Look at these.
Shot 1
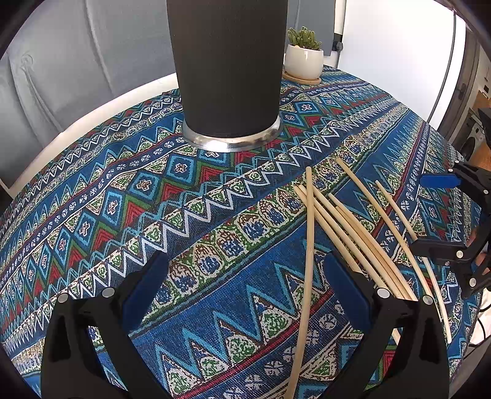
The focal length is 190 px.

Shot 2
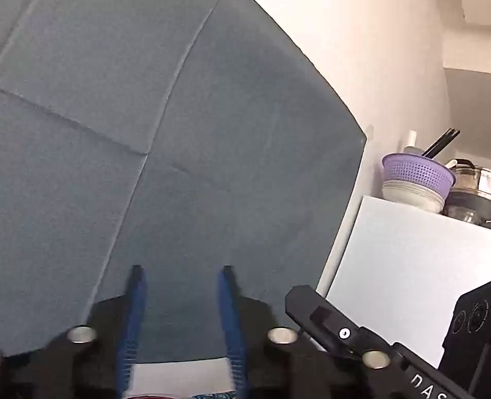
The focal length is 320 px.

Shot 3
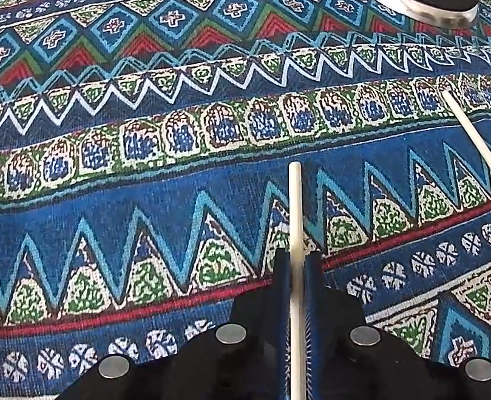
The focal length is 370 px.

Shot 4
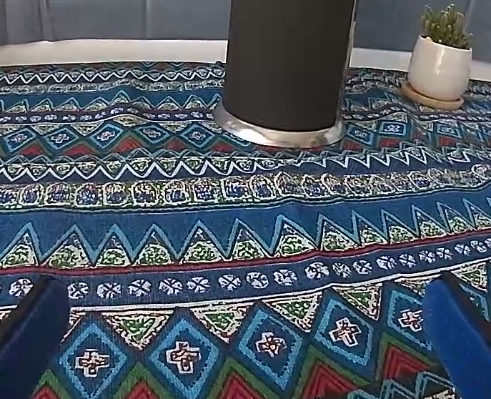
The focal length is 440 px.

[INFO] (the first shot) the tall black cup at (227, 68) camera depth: 11.8 centimeters.
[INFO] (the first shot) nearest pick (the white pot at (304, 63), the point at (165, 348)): The point at (165, 348).
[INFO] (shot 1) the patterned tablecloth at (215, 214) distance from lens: 13.4 centimeters.
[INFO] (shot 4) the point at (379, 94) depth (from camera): 47.8 centimeters.
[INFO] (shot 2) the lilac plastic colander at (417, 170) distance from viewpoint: 76.2 centimeters.
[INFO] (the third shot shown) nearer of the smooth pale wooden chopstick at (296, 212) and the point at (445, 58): The smooth pale wooden chopstick at (296, 212).
